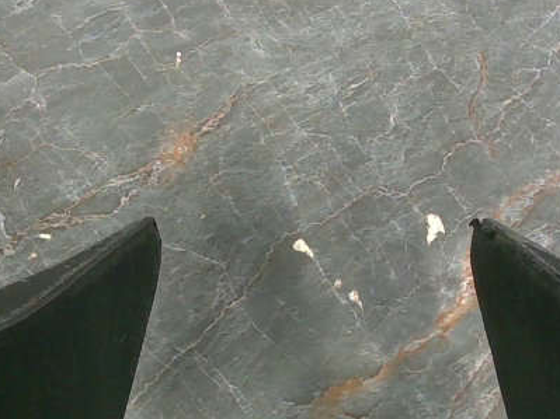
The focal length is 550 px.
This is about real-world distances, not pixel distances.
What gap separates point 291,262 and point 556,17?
15.4cm

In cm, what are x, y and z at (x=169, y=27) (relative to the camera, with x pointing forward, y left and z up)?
(21.0, 4.2, 7.0)

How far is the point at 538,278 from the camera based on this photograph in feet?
0.32

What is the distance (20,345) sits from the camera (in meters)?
0.09

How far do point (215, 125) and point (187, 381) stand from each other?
0.09m

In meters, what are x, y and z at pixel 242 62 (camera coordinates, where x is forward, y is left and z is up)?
(0.207, 0.014, 0.056)

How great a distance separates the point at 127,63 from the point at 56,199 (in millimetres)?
56

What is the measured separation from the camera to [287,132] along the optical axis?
0.20m

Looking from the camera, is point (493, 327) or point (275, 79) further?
point (275, 79)

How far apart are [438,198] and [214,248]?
0.08 metres

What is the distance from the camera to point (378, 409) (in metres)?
0.18

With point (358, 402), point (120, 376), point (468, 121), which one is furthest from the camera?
point (468, 121)

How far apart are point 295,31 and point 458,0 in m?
0.07

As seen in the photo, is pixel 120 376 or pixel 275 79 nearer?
pixel 120 376

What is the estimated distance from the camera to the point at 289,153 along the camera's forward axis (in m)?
0.20

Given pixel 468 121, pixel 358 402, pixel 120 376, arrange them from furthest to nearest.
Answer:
pixel 468 121 > pixel 358 402 > pixel 120 376

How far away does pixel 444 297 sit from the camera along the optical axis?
187 mm

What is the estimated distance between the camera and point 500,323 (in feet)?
0.40

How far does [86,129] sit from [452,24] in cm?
14.8

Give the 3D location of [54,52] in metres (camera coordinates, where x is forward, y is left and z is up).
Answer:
(0.205, 0.084, 0.059)

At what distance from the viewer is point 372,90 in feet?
0.68

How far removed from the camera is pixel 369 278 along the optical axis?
0.19 m
